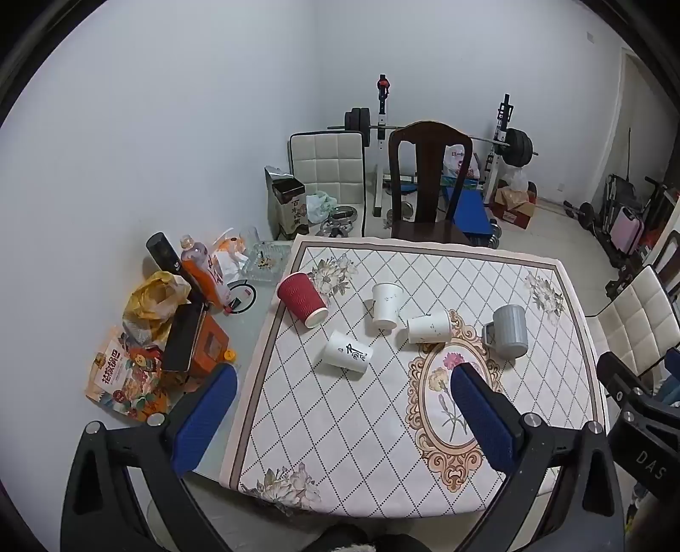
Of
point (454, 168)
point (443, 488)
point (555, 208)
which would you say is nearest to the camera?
point (443, 488)

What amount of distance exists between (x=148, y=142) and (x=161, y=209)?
0.176m

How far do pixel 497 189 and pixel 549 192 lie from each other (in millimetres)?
909

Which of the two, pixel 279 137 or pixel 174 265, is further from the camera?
pixel 279 137

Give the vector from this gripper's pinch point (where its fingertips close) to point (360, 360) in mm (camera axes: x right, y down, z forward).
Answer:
(35, 102, 353)

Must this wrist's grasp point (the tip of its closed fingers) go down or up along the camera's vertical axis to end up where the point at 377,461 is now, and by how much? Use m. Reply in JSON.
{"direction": "down", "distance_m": 0.283}

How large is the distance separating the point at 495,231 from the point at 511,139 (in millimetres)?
777

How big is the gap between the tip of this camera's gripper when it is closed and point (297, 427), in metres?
0.408

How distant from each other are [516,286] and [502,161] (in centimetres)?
174.0

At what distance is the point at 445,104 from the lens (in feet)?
5.440

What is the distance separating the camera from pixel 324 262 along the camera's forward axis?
2.372 feet

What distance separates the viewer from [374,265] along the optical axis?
70.3cm

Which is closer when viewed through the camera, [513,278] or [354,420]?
[354,420]

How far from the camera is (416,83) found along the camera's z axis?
1.560m

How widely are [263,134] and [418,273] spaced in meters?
0.880

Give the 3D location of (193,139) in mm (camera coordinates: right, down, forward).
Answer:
(-418, -419, 563)

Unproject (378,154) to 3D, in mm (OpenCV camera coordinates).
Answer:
(315, -1149, 2021)

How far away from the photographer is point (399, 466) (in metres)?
0.389

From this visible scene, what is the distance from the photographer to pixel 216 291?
0.600 meters

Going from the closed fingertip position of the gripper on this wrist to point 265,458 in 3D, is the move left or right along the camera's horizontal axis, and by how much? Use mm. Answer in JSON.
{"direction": "left", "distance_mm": 146}

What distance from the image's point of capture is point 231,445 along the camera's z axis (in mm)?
425

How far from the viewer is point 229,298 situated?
2.120 feet

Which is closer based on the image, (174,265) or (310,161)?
(174,265)

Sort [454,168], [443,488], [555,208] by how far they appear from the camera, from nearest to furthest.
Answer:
[443,488], [454,168], [555,208]

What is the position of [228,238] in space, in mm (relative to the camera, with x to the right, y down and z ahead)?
(-343, -150, 733)

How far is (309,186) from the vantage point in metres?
1.391

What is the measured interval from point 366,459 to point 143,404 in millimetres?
467
